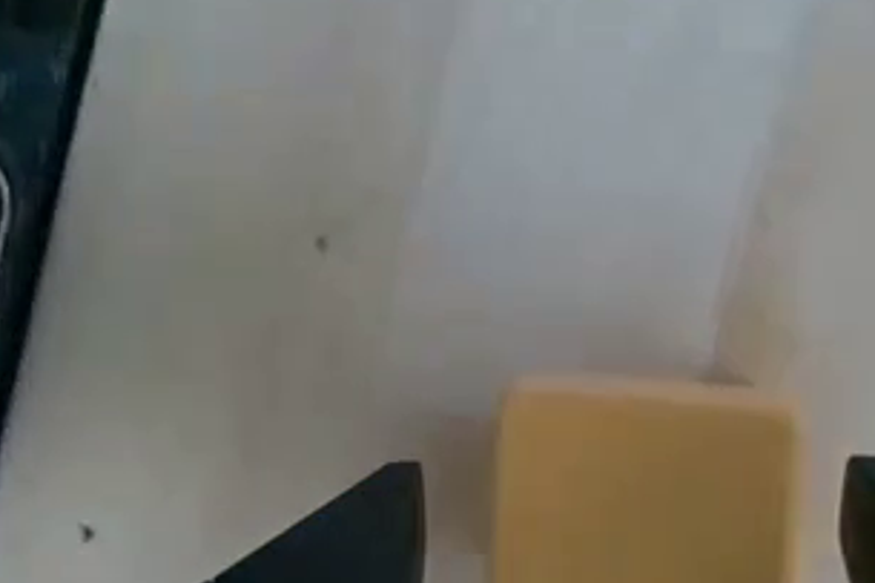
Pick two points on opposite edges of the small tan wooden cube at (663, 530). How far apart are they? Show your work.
Physical size ≈ 3.1 cm
Edges: (490, 523), (800, 536)
Apparent size = √((800 - 490)² + (536 - 523)²) = 310 px
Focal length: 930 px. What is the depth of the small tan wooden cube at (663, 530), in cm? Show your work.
Distance from the camera = focal length · physical size / apparent size = 930 · 3.1 / 310 = 9.3 cm
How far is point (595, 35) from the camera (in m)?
0.124
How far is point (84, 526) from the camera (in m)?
0.130
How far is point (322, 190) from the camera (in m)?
0.128
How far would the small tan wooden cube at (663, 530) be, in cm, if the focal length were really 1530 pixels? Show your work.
Distance from the camera = focal length · physical size / apparent size = 1530 · 3.1 / 310 = 15.3 cm
